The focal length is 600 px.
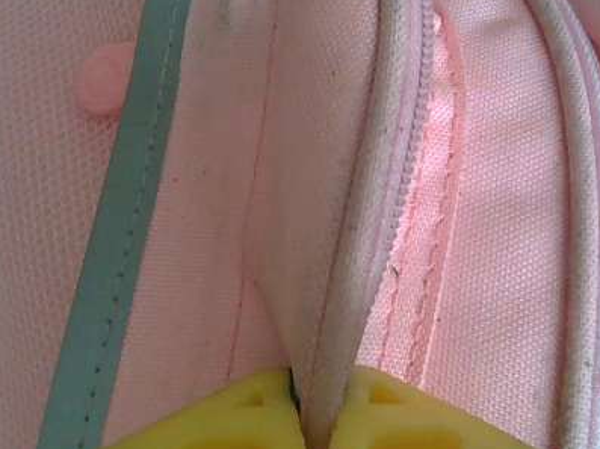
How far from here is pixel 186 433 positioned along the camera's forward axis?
2.88 inches

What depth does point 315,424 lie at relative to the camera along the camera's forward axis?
0.249 feet

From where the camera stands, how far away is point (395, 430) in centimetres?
7.4

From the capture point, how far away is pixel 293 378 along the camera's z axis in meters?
0.087

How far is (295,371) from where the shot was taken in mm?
87
